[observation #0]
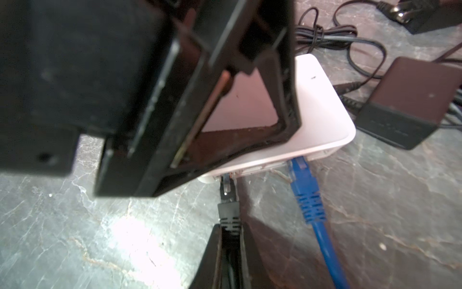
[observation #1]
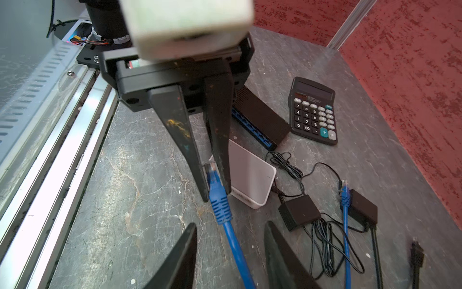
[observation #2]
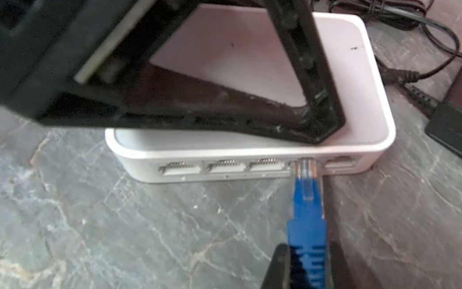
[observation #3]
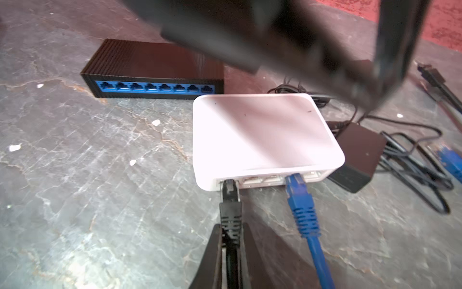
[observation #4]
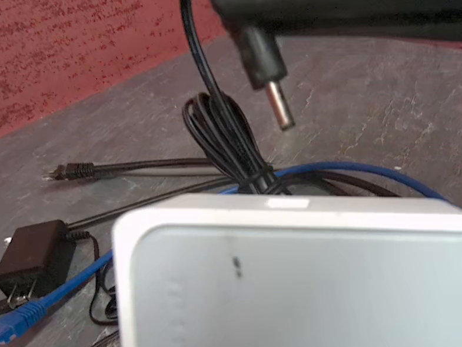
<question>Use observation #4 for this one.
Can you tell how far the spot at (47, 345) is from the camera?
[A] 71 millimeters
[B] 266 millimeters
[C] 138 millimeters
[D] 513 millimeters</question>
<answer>[B] 266 millimeters</answer>
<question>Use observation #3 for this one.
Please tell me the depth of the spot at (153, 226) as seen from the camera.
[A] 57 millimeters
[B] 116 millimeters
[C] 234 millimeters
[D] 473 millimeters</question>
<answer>[B] 116 millimeters</answer>
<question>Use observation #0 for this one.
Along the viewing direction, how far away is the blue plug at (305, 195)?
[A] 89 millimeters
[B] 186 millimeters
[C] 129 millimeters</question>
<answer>[A] 89 millimeters</answer>
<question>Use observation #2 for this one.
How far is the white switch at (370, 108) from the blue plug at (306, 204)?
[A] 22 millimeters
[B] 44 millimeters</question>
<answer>[B] 44 millimeters</answer>
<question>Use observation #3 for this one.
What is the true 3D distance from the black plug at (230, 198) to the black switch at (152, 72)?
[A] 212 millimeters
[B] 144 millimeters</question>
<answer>[B] 144 millimeters</answer>
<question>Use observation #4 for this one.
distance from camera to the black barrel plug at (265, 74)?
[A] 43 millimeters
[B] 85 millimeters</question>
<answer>[B] 85 millimeters</answer>
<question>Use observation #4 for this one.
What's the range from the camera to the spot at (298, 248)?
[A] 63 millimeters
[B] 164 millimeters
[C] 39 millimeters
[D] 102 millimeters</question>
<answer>[A] 63 millimeters</answer>
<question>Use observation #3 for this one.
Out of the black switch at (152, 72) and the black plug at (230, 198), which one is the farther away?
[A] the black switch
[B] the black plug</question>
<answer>[A] the black switch</answer>
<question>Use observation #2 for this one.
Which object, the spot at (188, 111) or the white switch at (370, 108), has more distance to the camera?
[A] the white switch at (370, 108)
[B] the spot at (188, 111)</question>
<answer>[A] the white switch at (370, 108)</answer>
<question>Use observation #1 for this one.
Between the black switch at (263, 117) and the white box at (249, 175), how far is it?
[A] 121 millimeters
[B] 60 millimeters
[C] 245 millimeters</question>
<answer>[A] 121 millimeters</answer>
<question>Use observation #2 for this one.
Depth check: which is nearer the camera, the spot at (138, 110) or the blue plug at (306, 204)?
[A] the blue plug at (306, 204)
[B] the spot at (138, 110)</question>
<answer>[B] the spot at (138, 110)</answer>
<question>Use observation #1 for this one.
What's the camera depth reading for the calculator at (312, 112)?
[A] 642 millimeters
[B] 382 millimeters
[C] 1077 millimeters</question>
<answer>[B] 382 millimeters</answer>
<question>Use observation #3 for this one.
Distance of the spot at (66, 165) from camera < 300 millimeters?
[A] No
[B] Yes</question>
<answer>[B] Yes</answer>
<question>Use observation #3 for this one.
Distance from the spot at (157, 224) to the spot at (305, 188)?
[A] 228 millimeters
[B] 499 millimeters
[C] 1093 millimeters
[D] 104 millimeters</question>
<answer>[D] 104 millimeters</answer>
